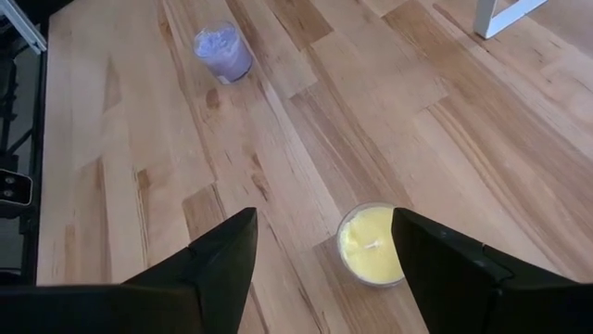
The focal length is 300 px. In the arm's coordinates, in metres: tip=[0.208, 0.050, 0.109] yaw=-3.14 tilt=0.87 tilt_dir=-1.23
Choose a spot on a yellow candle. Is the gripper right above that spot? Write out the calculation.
Yellow candle: at (365, 240)
Going straight down, the gripper lands at: (373, 257)
Offset right in the picture ≈ -0.004 m
Offset up in the picture ≈ 0.010 m
Picture right, in the arm's axes = (cos(yaw), sin(yaw)) = (cos(-3.14), sin(-3.14)) = (-1.000, -0.002)
Picture up, in the arm's axes = (-sin(yaw), cos(yaw)) = (0.002, -1.000)
Move = offset right × picture right + offset up × picture up = -0.004 × (-1.000, -0.002) + 0.010 × (0.002, -1.000) = (0.004, -0.010) m
New position = tip + move = (0.208, 0.050) + (0.004, -0.010) = (0.212, 0.040) m
Length of the move = √(0.004² + (-0.010)²) = 0.011 m
Lined up (within 0.02 m)? 0.011 < 0.02, so yes
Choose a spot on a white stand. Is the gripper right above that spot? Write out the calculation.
White stand: at (488, 24)
Going straight down, the gripper lands at: (373, 257)
Offset right in the picture ≈ 0.109 m
Offset up in the picture ≈ 0.184 m
Picture right, in the arm's axes = (cos(yaw), sin(yaw)) = (cos(-3.14), sin(-3.14)) = (-1.000, -0.002)
Picture up, in the arm's axes = (-sin(yaw), cos(yaw)) = (0.002, -1.000)
Move = offset right × picture right + offset up × picture up = 0.109 × (-1.000, -0.002) + 0.184 × (0.002, -1.000) = (-0.109, -0.184) m
New position = tip + move = (0.208, 0.050) + (-0.109, -0.184) = (0.099, -0.134) m
Length of the move = √((-0.109)² + (-0.184)²) = 0.214 m
Lined up (within 0.02 m)? 0.214 ≥ 0.02, so no
